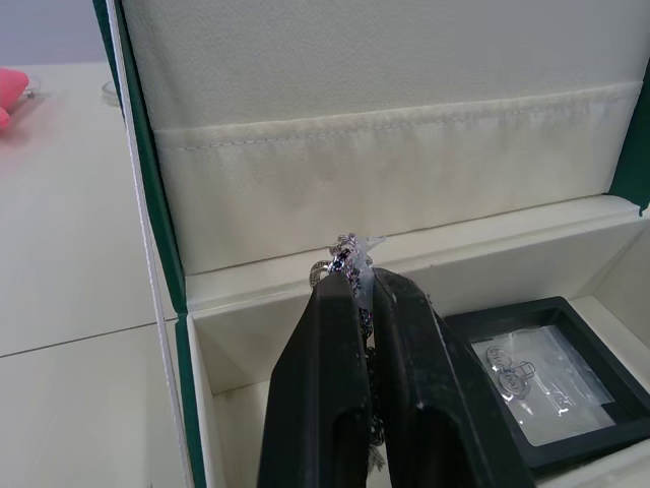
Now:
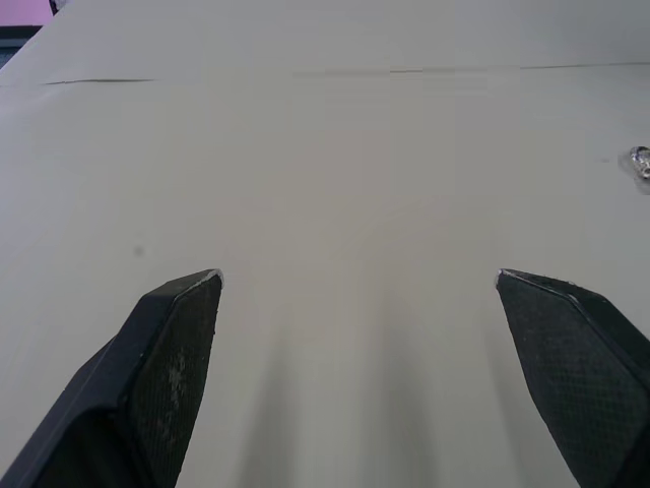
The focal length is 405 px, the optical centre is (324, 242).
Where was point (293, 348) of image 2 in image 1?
out of view
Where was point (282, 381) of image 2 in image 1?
out of view
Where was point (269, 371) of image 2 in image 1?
out of view
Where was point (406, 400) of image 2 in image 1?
out of view
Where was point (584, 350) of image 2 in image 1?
on the gripper
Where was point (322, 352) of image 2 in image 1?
out of view
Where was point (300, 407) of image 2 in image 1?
out of view
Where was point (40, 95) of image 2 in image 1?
out of view
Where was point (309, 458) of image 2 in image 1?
out of view
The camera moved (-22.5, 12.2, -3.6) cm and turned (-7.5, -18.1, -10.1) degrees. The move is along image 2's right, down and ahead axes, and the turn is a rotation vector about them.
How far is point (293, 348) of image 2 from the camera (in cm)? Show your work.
Match in image 1: out of view, so can't triangulate
Depth ≈ 14.9 cm
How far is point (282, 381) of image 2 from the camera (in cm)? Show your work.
Match in image 1: out of view, so can't triangulate
Depth ≈ 14.1 cm
